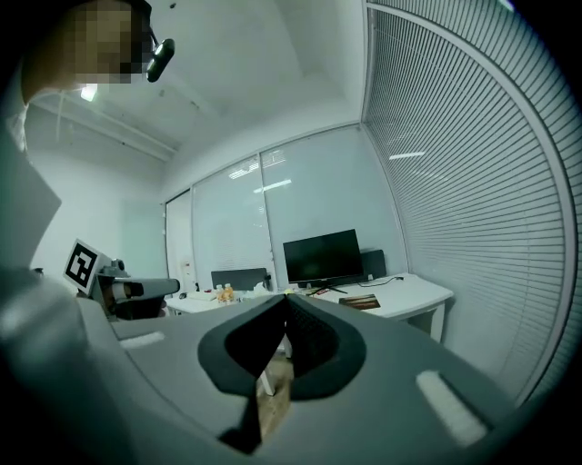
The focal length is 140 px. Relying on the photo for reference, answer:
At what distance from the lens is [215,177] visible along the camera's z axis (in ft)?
5.418

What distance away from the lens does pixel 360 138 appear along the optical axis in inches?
45.80

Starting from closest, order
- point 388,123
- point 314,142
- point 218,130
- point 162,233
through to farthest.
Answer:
1. point 388,123
2. point 314,142
3. point 218,130
4. point 162,233

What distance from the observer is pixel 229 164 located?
5.143 ft

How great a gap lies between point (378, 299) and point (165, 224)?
3.100 meters

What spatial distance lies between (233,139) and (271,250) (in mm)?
1582

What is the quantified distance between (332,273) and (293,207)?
0.703 metres

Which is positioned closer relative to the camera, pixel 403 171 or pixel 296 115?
pixel 403 171

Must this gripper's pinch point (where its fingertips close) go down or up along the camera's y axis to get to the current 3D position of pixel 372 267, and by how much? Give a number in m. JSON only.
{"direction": "down", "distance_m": 0.261}

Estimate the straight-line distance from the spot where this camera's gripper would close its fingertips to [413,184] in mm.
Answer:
1109

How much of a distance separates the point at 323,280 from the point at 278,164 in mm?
1223

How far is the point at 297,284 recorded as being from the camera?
3.964 feet

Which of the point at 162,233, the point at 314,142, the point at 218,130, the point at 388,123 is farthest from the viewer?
the point at 162,233

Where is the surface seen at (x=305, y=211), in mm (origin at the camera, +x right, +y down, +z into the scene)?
(137, -180, 1281)

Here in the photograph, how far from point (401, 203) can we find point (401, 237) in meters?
0.289

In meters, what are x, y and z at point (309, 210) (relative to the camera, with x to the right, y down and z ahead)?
(0.179, -0.187, 1.269)

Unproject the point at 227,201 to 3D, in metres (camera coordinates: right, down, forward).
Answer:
(-0.752, -0.349, 1.548)

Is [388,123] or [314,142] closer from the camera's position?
[388,123]

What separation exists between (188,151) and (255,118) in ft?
4.510

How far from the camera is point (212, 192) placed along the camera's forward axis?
163.8cm

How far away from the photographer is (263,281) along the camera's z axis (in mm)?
1213

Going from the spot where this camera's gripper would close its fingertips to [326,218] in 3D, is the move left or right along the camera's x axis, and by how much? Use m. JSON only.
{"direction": "right", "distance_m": 0.337}

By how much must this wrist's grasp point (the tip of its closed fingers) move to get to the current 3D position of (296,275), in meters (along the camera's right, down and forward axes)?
(0.052, 0.323, 0.994)

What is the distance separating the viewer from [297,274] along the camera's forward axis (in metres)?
1.097

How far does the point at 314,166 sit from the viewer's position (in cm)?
128.4

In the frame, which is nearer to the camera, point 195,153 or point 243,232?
point 243,232

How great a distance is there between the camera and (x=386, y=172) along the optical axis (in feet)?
3.428
